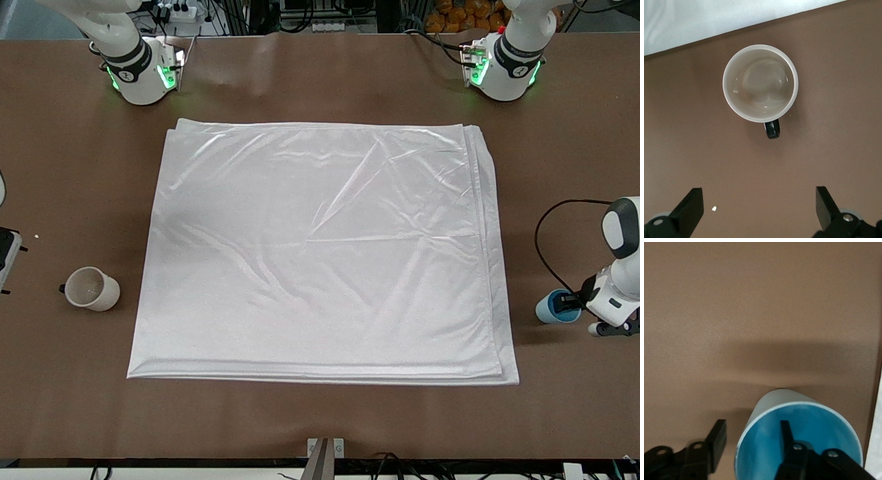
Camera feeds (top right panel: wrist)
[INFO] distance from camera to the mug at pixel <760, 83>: 32.4 cm.
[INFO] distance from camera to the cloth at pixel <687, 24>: 31.8 cm.
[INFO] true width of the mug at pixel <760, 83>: 10.1 cm.
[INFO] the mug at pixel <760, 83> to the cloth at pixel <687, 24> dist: 15.6 cm.
